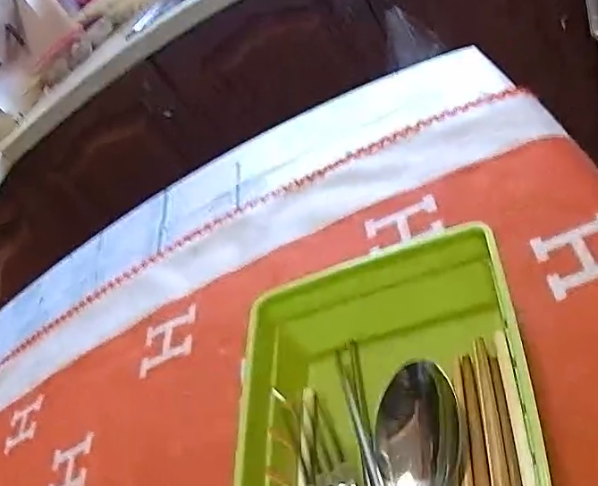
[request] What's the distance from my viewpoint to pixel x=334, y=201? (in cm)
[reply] Roughly 39.3 centimetres.
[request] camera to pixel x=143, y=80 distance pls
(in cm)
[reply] It's about 97.0 centimetres away.
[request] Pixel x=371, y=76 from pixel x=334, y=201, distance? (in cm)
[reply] About 67.8 centimetres apart.
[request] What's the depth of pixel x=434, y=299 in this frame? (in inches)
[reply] The depth is 10.3 inches.
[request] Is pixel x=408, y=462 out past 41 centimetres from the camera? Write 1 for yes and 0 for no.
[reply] 0
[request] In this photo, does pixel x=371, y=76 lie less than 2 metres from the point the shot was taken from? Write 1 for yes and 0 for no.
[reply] 1
